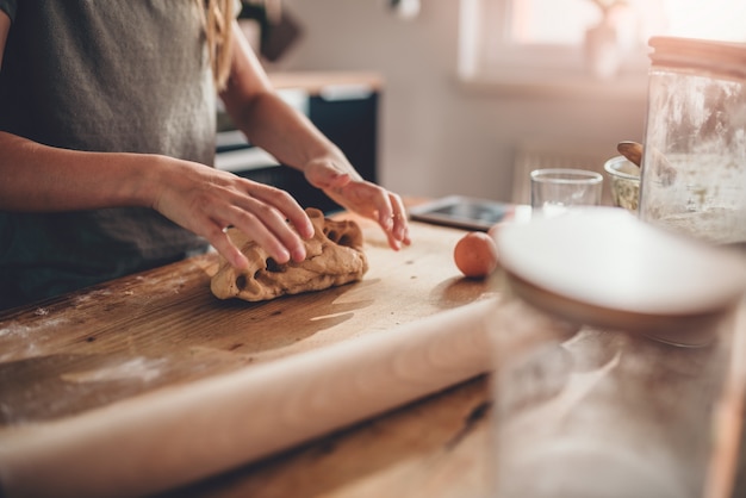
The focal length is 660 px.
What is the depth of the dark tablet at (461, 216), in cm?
134.4
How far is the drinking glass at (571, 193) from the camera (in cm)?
111.1
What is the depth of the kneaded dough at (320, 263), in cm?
89.2
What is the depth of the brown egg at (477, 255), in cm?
94.0
